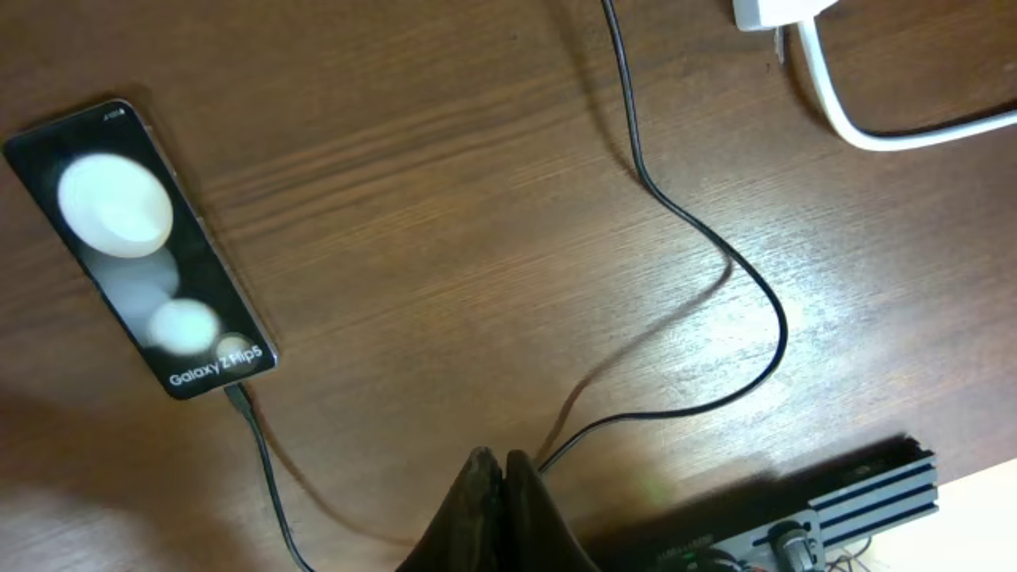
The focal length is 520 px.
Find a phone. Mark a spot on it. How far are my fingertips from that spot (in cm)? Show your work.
Where the fingertips would meet: at (503, 474), depth ≈ 9.5 cm
Phone: at (92, 169), depth ≈ 27.0 cm
Forward = object depth - fingertip depth = 27.0 - 9.5 = 17.5 cm
Right of the fingertips ≈ -21.7 cm
Down from the fingertips ≈ -9.6 cm
Total distance = sqrt(forward^2 + right^2 + down^2) = sqrt(17.5^2 + (-21.7)^2 + (-9.6)^2) = 29.5 cm
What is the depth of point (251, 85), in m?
0.27
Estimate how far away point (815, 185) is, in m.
0.32
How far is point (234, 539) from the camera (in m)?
0.36
